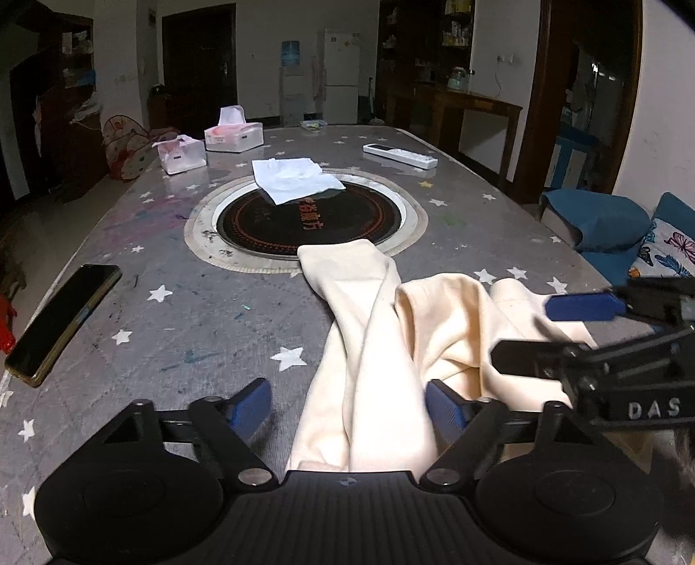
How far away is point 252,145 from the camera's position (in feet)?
2.067

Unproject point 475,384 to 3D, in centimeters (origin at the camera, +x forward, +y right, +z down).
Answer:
(19.6, 8.2, 5.1)

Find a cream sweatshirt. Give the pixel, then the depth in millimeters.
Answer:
(391,347), 166 millimeters

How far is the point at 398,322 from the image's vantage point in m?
0.178

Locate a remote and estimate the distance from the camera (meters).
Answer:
[400, 155], 0.562 meters

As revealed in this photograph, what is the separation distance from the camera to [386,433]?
0.445 ft

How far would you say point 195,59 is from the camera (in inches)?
118.09

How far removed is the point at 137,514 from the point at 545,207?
1308mm

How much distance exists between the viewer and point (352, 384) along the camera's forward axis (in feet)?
0.603

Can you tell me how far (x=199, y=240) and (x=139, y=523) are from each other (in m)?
0.344

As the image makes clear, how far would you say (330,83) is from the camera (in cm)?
348.0

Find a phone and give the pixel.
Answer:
[60,321]

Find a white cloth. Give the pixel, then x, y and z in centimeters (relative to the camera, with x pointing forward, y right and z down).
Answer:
(295, 178), at (47.1, -8.4, -19.8)

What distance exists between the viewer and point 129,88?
2384 millimetres

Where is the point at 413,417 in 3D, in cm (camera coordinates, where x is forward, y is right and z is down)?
(14.1, 3.0, 5.1)

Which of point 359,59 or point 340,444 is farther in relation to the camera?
point 359,59

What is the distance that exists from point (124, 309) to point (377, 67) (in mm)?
4912

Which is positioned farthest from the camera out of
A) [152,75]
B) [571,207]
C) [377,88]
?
[377,88]

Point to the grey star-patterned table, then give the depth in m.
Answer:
(195, 313), 0.246 m

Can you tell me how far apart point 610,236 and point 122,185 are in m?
3.662

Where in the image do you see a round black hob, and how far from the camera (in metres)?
(303, 217), 0.387 metres

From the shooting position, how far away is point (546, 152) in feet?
6.313

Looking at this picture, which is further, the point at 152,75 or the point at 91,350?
the point at 152,75
